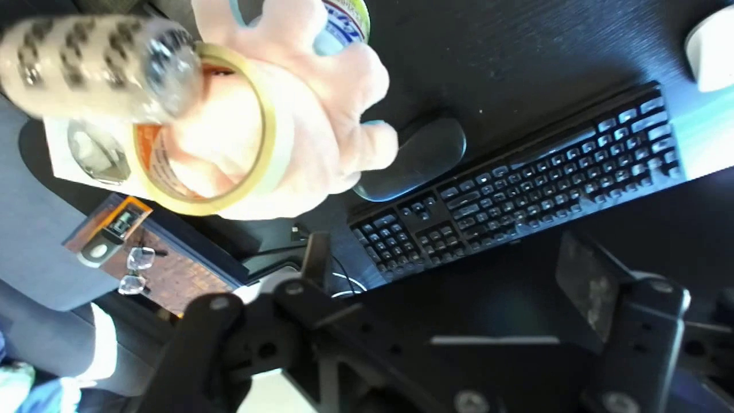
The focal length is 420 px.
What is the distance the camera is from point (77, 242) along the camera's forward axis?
63.3 centimetres

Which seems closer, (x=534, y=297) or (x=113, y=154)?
(x=113, y=154)

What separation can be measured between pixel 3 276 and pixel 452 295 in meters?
1.391

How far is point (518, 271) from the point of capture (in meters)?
0.633

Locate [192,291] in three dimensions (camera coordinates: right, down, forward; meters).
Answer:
(-0.297, 0.141, 0.709)

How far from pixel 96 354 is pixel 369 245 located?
4.539ft

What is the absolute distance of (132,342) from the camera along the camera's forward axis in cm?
163.7

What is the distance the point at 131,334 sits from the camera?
1.644 meters

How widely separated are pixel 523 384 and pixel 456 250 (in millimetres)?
568

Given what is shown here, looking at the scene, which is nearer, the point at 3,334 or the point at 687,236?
the point at 687,236

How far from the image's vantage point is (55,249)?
47.51 inches

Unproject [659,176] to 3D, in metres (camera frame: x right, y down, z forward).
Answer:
(0.372, -0.040, 0.541)

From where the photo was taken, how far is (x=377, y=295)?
73.4 centimetres

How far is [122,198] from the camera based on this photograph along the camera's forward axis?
0.594 meters

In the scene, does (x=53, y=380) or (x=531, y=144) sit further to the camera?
(x=53, y=380)

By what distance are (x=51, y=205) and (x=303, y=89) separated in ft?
3.780

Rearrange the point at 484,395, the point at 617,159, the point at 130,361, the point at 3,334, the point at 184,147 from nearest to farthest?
the point at 484,395 → the point at 184,147 → the point at 617,159 → the point at 3,334 → the point at 130,361

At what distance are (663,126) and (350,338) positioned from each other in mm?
559

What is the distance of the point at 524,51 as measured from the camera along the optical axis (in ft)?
1.617

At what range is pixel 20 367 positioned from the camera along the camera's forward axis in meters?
1.355

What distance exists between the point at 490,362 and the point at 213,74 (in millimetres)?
206

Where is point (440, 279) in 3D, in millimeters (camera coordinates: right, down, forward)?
(116, 117, 684)

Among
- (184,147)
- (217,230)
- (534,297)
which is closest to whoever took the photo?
(184,147)
